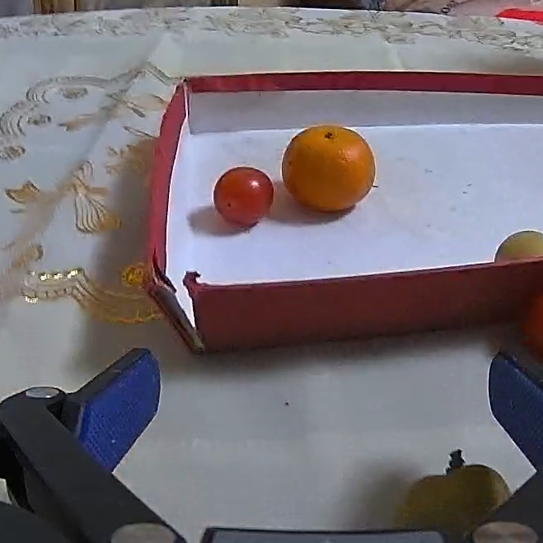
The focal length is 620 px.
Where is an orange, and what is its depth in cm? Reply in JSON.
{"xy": [329, 169], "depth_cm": 27.5}
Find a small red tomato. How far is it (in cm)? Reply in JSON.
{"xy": [241, 194], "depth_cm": 26.6}
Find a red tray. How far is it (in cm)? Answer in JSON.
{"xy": [479, 157], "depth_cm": 35.1}
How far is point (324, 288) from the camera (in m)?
0.19
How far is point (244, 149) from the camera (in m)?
0.34
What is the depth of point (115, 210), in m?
0.28
